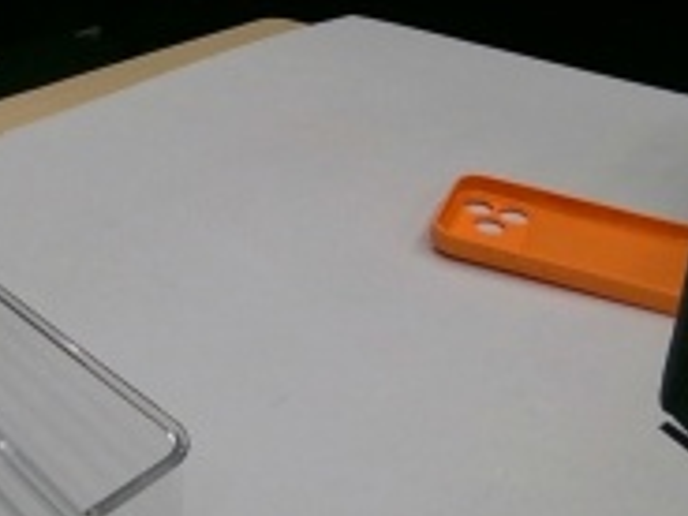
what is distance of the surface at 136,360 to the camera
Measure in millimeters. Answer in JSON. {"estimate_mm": 333}
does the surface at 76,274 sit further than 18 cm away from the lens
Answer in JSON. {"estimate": true}
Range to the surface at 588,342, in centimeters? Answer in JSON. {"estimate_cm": 37.4}
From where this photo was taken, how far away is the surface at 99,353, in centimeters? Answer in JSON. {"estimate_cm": 33.3}
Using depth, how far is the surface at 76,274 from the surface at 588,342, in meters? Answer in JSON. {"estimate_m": 0.237}
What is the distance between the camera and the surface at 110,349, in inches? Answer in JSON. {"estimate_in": 13.3}
